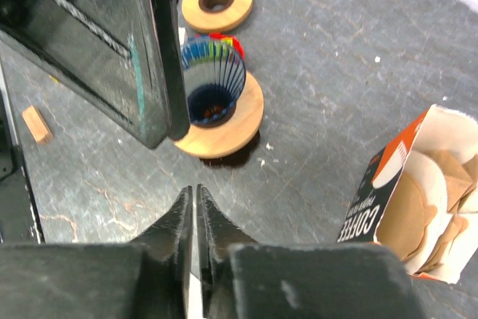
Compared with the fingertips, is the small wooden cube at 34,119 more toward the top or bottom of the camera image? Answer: top
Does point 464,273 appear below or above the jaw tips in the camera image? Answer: below
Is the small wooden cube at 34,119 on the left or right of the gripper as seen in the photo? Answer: left
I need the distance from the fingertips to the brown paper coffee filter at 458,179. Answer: ~24.4 cm
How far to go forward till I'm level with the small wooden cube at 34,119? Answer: ~27.8 cm
